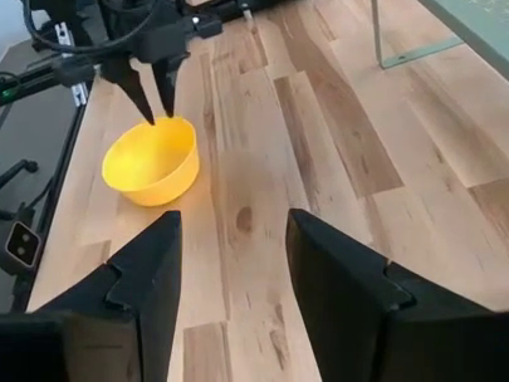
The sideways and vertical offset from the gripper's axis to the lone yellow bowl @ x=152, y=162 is 70 mm left and 134 mm down.
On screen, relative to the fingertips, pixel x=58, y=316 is lower.
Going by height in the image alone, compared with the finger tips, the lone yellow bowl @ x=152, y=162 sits higher.
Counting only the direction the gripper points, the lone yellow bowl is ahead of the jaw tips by 387 mm.
